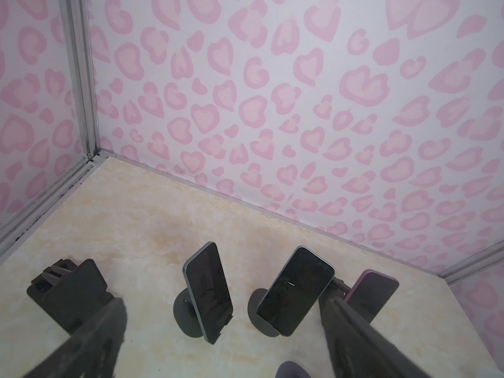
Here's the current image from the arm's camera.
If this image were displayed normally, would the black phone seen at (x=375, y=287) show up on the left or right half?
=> Right
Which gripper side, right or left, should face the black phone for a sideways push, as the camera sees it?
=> Right
